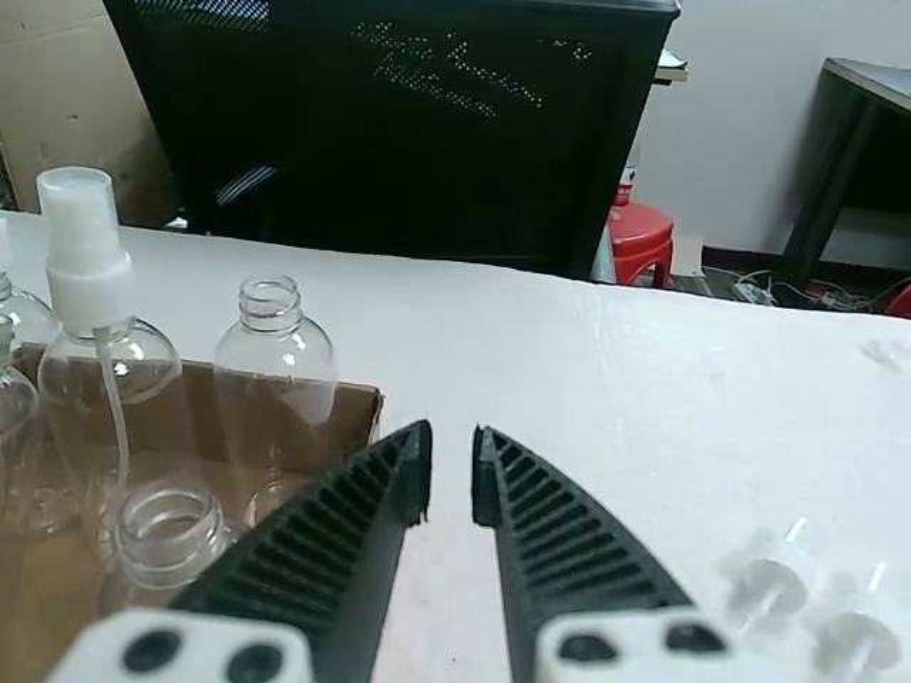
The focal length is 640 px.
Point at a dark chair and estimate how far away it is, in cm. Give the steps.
Position in the image: (429, 127)
Edges: (161, 139), (632, 139)
Apparent span = 632 - 161 = 471 px
Actual span ~ 45.2 cm
Depth = focal length * actual span / apparent span = 640 * 45.2 / 471 = 61.4 cm
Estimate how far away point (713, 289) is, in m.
2.304
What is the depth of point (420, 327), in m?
0.423
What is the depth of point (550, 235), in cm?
65.0
